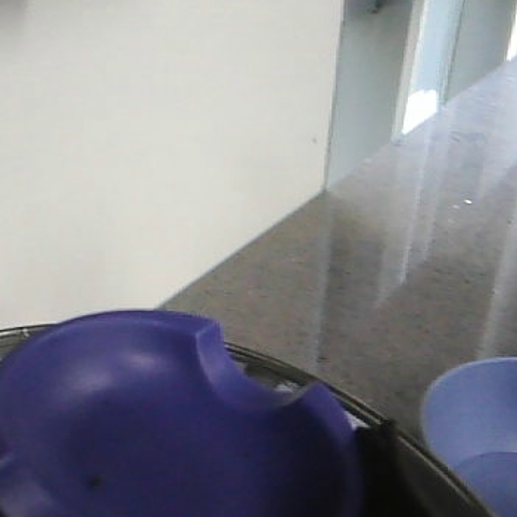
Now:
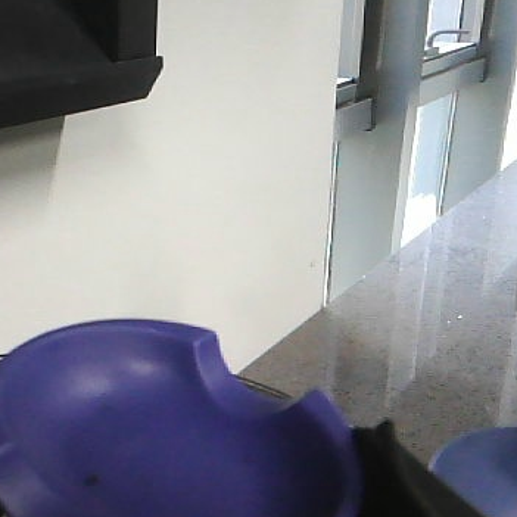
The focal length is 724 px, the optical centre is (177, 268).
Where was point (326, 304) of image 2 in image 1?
[327, 184]
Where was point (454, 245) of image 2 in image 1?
[462, 130]
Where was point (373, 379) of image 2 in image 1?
[375, 261]
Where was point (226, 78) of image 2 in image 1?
out of view
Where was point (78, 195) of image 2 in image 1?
[61, 27]
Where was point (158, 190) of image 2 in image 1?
[153, 34]
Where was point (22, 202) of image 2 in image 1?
out of view
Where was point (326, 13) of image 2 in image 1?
out of view
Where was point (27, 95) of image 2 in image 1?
out of view
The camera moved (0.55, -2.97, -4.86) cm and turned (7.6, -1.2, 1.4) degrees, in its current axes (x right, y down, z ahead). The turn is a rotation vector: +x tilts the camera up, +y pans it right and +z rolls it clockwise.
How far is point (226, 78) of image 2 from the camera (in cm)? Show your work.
Same point in image 1: out of view, so can't triangulate
Depth ≈ 56.9 cm
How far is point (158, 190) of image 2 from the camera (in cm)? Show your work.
Same point in image 1: (153, 34)
Lens distortion: small
Without the rotation = (153, 34) rotated by (-7.6, 1.2, -1.4) degrees = (164, 137)
Shift in y = 137 − 190 = -53 px
Pixels from centre = 137 − 268 = -131 px
Depth = (focal length × move down − pixels from centre × move ahead) / shift = (724 × (-2.97) − (-131) × (-4.86)) / (-53) = (-2150.28 − 636.66) / (-53) = -2786.94 / (-53) = 52.6 cm
